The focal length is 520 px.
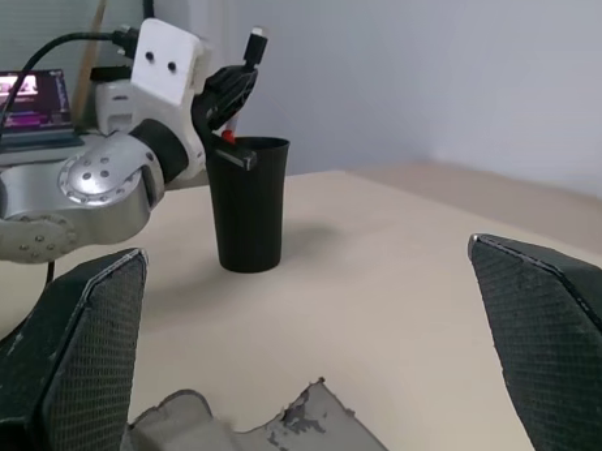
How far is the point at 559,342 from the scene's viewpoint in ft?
0.247

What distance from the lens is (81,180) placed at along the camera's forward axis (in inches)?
12.91

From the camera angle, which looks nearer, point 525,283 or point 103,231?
point 525,283

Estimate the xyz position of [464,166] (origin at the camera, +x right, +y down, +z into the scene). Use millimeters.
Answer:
(275, -100, 894)

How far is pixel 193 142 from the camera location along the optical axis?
370 millimetres

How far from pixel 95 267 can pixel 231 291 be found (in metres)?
0.365

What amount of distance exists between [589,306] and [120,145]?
32.9cm

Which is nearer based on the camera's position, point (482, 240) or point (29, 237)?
point (482, 240)

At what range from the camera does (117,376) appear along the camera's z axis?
79 millimetres

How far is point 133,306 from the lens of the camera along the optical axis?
0.296 ft

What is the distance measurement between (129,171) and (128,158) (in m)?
0.011

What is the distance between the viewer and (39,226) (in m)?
0.316

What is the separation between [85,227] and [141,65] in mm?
121

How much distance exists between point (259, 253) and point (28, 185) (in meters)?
0.215

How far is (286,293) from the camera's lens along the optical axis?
0.437m

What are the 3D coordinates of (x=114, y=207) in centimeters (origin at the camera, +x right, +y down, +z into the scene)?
(-12.3, -1.2, 33.0)

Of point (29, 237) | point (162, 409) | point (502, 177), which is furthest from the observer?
point (502, 177)

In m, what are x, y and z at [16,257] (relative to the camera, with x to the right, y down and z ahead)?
(-0.187, 0.021, 0.322)

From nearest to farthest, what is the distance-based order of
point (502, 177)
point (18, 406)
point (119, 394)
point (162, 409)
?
1. point (18, 406)
2. point (119, 394)
3. point (162, 409)
4. point (502, 177)

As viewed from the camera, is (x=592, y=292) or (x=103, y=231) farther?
(x=103, y=231)

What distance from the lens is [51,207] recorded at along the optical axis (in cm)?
31.6

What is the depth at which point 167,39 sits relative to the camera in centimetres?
34.5

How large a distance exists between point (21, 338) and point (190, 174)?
328 mm
